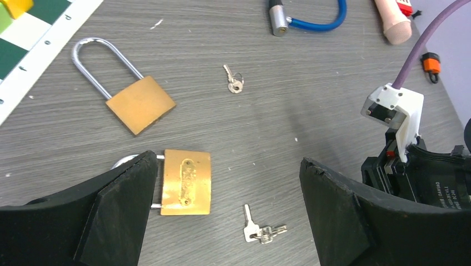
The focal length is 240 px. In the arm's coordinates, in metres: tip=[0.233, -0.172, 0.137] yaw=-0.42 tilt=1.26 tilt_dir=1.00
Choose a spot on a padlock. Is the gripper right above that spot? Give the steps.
Padlock: pixel (143, 102)
Spot straight below the gripper: (187, 186)
Error right in the image ≈ -0.053 m
Error up in the image ≈ 0.084 m
Image right, in the arm's axes = (cos(yaw), sin(yaw)) = (cos(-0.42), sin(-0.42)) = (0.913, -0.408)
Image up, in the arm's axes = (-sin(yaw), cos(yaw)) = (0.408, 0.913)
Move = error right × image right + error up × image up = -0.053 × (0.913, -0.408) + 0.084 × (0.408, 0.913) = (-0.014, 0.098) m
Target = tip + move = (0.233, -0.172) + (-0.014, 0.098) = (0.219, -0.074) m
Length of the move = √((-0.014)² + 0.098²) = 0.099 m
Lined up (within 0.02 m)? 0.099 ≥ 0.02, so no
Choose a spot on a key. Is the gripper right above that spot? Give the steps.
Key: pixel (252, 228)
Spot straight below the gripper: (187, 186)
Error right in the image ≈ 0.082 m
Error up in the image ≈ -0.041 m
Image right, in the arm's axes = (cos(yaw), sin(yaw)) = (cos(-0.42), sin(-0.42)) = (0.913, -0.408)
Image up, in the arm's axes = (-sin(yaw), cos(yaw)) = (0.408, 0.913)
Move = error right × image right + error up × image up = 0.082 × (0.913, -0.408) + (-0.041) × (0.408, 0.913) = (0.058, -0.071) m
Target = tip + move = (0.233, -0.172) + (0.058, -0.071) = (0.291, -0.243) m
Length of the move = √(0.058² + (-0.071)²) = 0.092 m
Lined up (within 0.02 m)? 0.092 ≥ 0.02, so no
